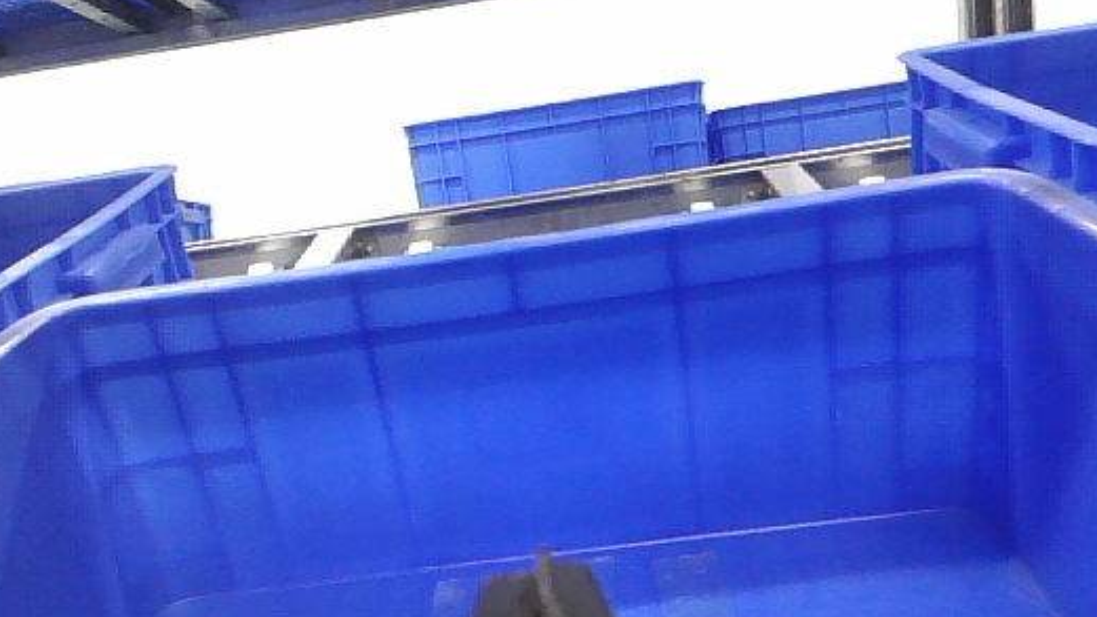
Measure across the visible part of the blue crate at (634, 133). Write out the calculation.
Physical span ≈ 40.0 cm
Edge pixels: (414, 167), (703, 122)
Span in the image = √((703 − 414)² + (167 − 122)²) = 292 px
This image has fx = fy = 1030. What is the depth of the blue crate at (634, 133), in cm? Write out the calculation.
Distance = focal length × physical span / span in the image = 1030 × 40.0 / 292 = 141.1 cm
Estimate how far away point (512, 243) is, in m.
0.45
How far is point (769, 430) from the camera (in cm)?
46.7
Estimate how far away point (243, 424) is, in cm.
47.4
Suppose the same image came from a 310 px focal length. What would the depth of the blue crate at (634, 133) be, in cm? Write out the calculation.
Distance = focal length × physical span / span in the image = 310 × 40.0 / 292 = 42.5 cm
